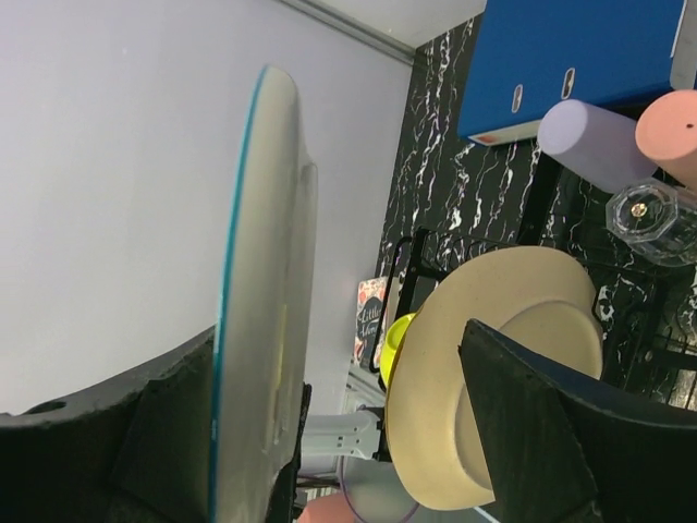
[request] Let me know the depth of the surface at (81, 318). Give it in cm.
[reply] 75.0 centimeters
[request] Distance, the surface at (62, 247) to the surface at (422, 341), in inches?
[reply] 28.5 inches
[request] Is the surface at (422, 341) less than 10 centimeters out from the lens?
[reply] no
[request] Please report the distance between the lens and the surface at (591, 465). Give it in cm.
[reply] 6.3 centimeters
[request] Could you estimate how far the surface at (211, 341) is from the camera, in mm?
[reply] 114 millimeters
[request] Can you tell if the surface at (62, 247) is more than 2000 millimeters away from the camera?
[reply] no
